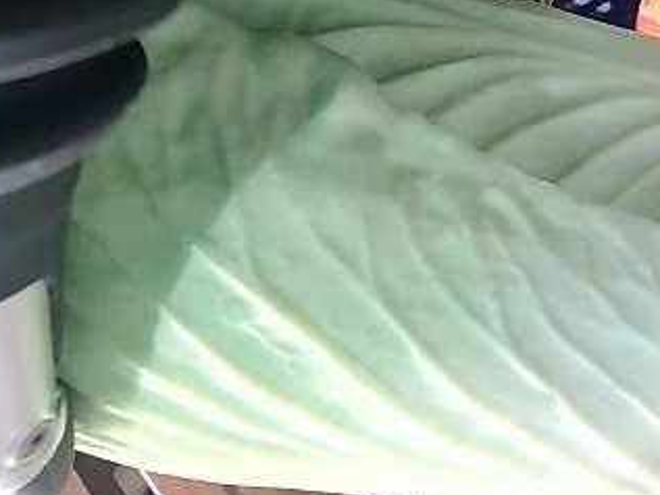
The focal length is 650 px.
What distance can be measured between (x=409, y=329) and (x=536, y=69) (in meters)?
0.04

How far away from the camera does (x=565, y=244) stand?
10.5 centimetres

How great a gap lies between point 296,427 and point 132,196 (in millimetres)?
42

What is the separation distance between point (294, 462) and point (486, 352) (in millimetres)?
35

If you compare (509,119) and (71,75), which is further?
(509,119)

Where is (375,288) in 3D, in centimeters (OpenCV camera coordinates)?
(0.7, 0.6, 9.3)

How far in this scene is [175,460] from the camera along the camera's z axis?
4.13 inches

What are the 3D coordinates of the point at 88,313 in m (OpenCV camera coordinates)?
(-0.034, 0.009, 0.094)

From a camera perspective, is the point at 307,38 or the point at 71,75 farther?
the point at 307,38

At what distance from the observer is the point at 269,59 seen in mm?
101

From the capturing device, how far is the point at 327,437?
0.10 metres

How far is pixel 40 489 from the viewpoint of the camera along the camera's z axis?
9.7 centimetres

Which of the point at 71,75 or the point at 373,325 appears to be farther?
the point at 373,325

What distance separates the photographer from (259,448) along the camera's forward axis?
102 mm

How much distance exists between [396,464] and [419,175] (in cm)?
4.6

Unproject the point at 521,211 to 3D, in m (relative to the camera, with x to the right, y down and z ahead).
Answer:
(0.030, -0.006, 0.102)

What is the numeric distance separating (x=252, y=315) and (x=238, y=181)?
0.02 meters

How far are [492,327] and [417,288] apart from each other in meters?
0.01

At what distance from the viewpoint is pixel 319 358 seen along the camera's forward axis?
0.10 metres

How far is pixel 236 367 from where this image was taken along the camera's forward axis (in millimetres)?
95

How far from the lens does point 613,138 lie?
0.335 ft
